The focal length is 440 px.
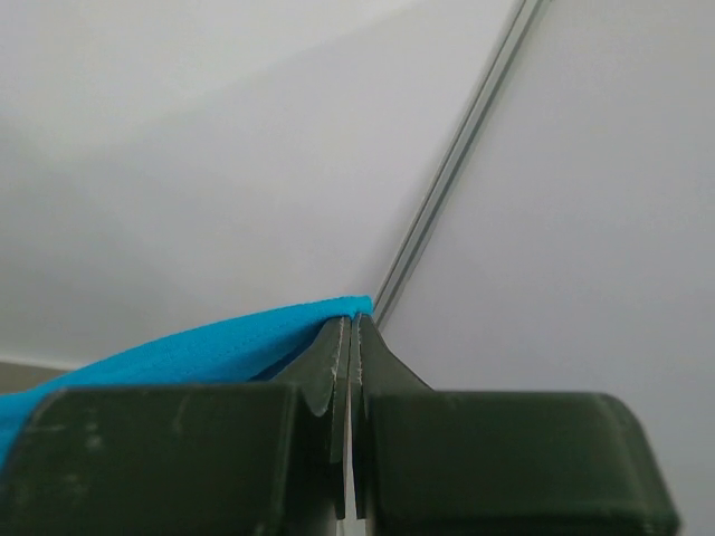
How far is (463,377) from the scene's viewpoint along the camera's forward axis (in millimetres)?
582

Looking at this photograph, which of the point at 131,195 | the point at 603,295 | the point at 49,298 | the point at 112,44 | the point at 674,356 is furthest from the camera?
the point at 49,298

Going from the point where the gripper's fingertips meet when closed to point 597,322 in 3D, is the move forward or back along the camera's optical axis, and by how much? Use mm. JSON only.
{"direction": "forward", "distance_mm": 285}

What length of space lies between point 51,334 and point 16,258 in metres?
0.16

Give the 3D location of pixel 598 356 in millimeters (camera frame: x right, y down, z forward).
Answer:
(233, 87, 423)

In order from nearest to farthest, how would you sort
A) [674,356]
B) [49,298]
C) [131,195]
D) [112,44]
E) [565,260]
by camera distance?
[674,356], [565,260], [112,44], [131,195], [49,298]

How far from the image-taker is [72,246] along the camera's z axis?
2.256 ft

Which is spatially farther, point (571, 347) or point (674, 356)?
point (571, 347)

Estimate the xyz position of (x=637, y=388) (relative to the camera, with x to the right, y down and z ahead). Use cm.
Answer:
(24.6, 10.7, 38.3)

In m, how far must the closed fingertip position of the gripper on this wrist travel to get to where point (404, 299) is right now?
0.65

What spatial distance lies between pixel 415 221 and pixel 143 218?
44.3 cm

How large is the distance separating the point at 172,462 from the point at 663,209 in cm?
48.3

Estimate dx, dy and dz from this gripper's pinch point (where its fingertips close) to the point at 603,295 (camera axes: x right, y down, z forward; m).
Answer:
(0.248, 0.010, 0.286)

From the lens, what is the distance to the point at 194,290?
77.3 centimetres

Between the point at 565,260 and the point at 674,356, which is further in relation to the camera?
the point at 565,260

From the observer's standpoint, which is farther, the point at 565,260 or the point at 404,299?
the point at 404,299

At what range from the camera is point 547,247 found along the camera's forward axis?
1.677ft

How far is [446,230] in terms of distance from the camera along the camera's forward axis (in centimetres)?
71.6

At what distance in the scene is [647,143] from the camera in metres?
0.43

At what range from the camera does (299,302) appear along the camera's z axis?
2.713 feet

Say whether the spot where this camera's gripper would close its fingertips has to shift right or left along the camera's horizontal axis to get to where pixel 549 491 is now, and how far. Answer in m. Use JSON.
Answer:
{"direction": "right", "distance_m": 0.016}

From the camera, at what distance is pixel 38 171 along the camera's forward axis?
61.8 centimetres

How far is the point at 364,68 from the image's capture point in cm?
62.1

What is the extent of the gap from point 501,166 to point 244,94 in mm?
377

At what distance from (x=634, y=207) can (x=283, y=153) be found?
0.47 metres

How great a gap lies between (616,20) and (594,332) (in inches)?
14.04

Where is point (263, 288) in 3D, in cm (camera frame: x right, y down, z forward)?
(-17.5, 3.8, 79.6)
